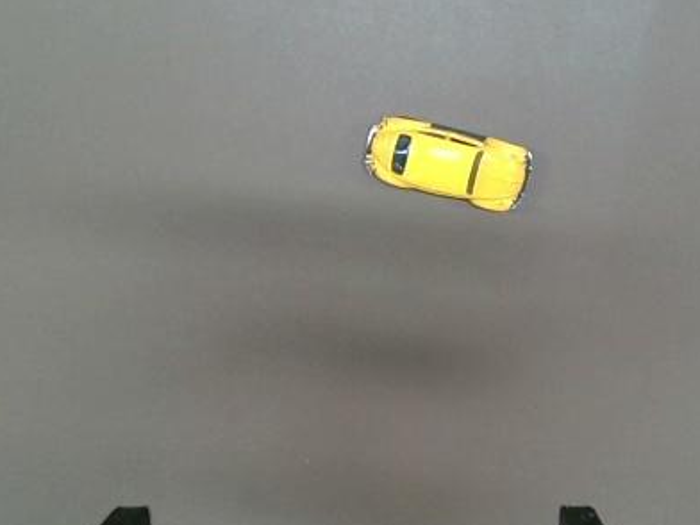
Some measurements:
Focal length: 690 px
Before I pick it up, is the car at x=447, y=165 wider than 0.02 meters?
yes
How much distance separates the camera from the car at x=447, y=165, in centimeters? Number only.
45.0
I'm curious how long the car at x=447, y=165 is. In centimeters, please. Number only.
11.1
